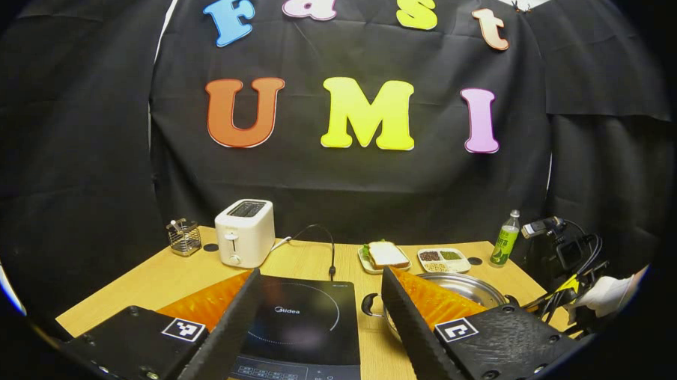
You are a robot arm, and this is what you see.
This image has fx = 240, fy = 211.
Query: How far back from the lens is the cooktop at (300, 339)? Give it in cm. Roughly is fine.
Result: 32 cm
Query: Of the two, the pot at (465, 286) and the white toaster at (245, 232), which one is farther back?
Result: the white toaster
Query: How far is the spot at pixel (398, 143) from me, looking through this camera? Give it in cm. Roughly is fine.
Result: 83 cm
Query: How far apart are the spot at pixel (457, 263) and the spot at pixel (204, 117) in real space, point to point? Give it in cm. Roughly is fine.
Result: 102 cm
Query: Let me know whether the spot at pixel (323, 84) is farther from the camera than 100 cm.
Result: no
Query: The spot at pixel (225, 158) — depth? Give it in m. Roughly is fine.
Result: 0.80 m
